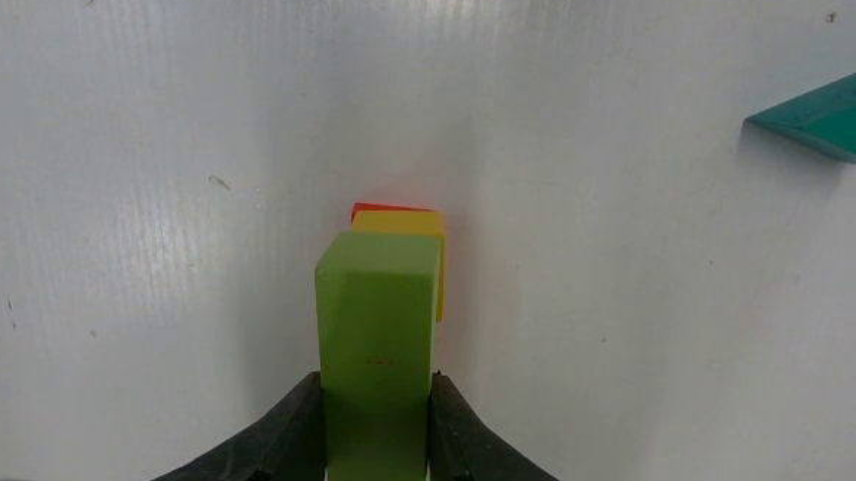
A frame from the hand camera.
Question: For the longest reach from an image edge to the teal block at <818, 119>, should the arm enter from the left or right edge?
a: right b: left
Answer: b

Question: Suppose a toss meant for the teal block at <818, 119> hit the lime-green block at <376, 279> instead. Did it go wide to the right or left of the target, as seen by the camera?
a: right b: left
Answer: b

